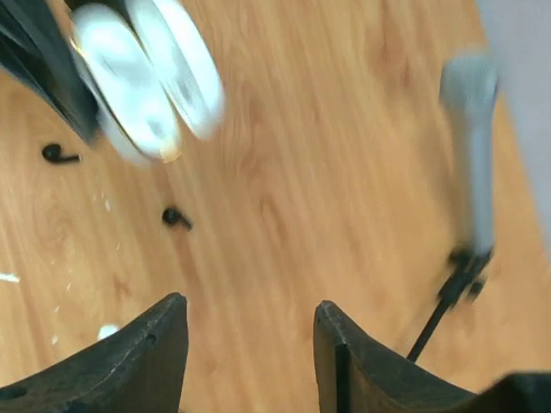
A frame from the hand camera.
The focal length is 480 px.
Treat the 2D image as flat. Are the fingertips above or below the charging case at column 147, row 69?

below

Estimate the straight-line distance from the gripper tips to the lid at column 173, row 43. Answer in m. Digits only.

0.094

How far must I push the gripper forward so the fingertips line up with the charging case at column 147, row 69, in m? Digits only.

0.078

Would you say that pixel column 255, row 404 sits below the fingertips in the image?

yes

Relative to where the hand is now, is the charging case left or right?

left

